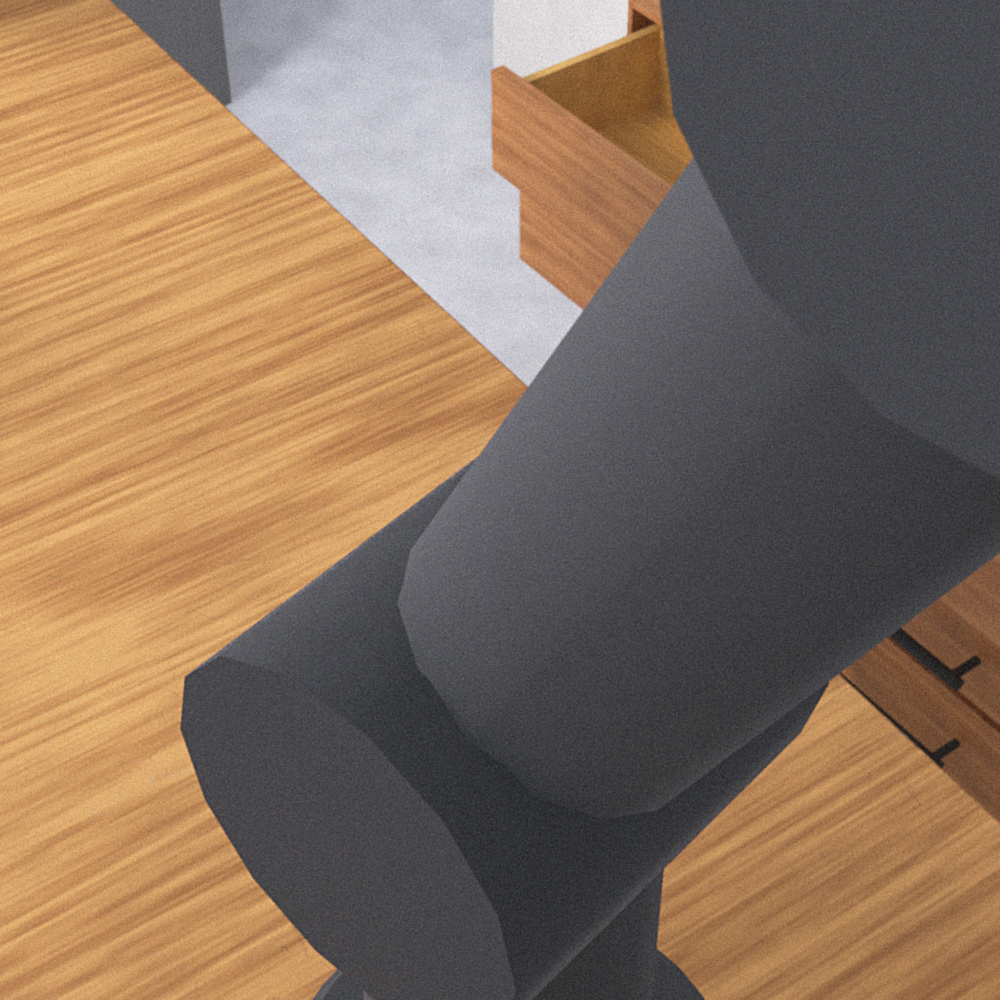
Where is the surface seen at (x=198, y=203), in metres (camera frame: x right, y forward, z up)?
(-0.134, 0.877, 0.132)

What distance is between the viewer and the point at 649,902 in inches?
17.36

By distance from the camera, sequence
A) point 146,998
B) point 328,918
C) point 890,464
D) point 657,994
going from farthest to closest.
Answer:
point 146,998 → point 657,994 → point 328,918 → point 890,464

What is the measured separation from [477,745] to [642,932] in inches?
4.18

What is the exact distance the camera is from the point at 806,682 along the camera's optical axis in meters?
0.321

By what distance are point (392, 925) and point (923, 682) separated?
49.40 inches

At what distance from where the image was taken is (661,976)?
550 mm

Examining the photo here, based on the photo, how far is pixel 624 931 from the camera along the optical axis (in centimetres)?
43.3

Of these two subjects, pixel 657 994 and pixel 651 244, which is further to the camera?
pixel 657 994

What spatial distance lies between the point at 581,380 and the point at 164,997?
35.1 cm

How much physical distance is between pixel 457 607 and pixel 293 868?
0.095 meters

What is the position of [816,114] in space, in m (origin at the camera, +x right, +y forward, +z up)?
(0.033, 0.204, 0.040)

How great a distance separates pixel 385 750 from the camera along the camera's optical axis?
354mm

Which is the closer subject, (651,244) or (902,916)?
(651,244)

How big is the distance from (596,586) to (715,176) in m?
0.100

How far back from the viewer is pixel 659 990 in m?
0.547

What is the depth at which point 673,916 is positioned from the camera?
605 mm

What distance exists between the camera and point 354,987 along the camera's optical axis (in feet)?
1.797

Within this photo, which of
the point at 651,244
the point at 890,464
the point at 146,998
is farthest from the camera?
the point at 146,998

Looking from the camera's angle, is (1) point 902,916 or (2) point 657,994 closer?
(2) point 657,994

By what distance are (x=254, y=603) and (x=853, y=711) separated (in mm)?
213

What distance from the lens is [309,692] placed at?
361 millimetres

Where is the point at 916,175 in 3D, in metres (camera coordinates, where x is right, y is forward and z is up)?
(0.042, 0.199, 0.033)
